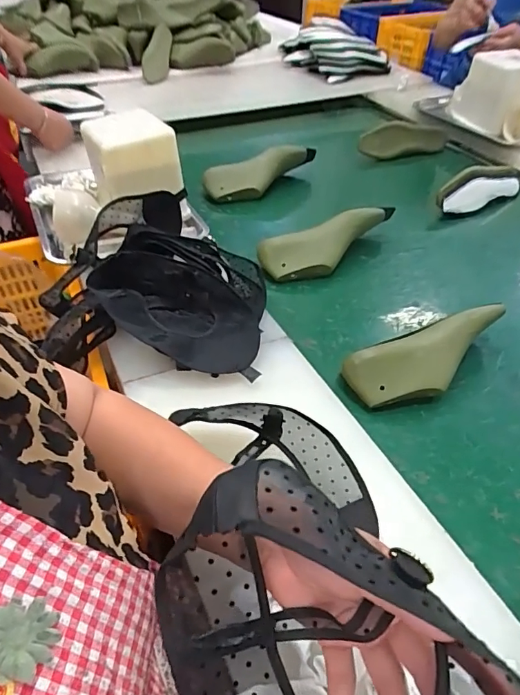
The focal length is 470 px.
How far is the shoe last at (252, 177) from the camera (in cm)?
112.6
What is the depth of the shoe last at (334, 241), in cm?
89.1
